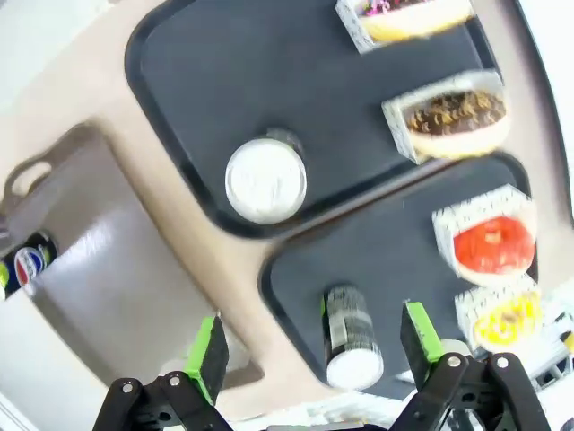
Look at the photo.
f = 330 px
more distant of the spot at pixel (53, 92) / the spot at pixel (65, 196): The spot at pixel (65, 196).
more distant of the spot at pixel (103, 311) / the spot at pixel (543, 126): The spot at pixel (103, 311).
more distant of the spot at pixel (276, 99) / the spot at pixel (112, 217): The spot at pixel (112, 217).
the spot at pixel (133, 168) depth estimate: 32.0 centimeters.
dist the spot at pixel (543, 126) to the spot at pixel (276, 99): 31.3 centimeters.
